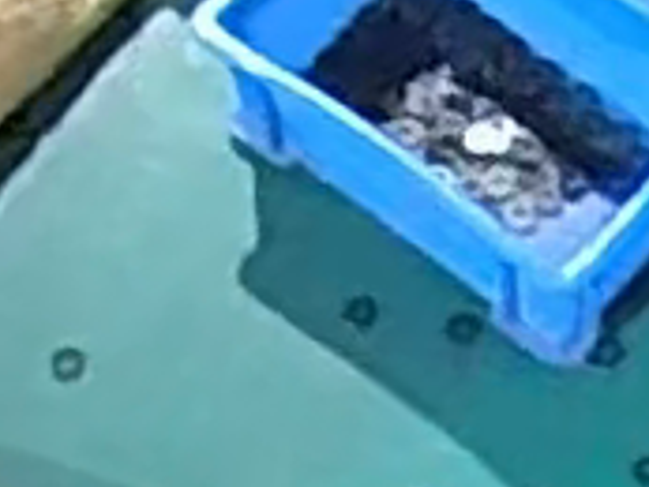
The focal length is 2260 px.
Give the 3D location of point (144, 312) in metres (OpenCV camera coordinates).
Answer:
(-0.054, 0.021, 0.692)

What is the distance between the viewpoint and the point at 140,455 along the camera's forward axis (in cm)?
66.6

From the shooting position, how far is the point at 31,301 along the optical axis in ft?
2.29

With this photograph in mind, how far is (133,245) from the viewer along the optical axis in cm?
70.3

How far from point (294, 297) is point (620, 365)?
0.332ft

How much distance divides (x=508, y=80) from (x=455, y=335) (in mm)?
92

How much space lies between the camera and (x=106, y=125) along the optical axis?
0.72 metres

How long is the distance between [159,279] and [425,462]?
0.11 meters

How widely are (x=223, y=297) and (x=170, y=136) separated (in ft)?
0.19

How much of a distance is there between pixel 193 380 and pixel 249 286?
3.5cm

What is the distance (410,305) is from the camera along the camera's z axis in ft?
2.21

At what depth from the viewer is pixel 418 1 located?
0.72 metres

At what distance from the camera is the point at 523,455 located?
65.0 cm

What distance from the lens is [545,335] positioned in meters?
0.66

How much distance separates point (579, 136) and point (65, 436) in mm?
183

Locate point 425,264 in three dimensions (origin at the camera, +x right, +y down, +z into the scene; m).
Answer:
(0.030, 0.006, 0.678)

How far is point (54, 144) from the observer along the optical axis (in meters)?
0.73

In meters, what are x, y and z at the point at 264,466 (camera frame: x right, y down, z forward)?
(-0.017, 0.065, 0.658)
